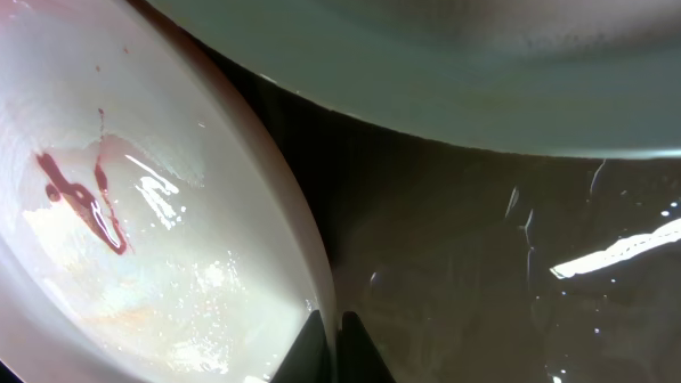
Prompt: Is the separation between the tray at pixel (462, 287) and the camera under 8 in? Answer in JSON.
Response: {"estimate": true}

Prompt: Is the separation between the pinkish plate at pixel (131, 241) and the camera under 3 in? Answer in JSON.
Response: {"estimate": false}

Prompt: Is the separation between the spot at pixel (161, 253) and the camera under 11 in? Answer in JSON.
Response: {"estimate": true}

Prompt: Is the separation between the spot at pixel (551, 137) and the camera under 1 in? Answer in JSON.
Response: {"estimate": false}

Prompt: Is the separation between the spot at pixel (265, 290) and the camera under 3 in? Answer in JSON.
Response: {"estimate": false}

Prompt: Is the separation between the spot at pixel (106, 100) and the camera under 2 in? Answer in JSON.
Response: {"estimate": false}

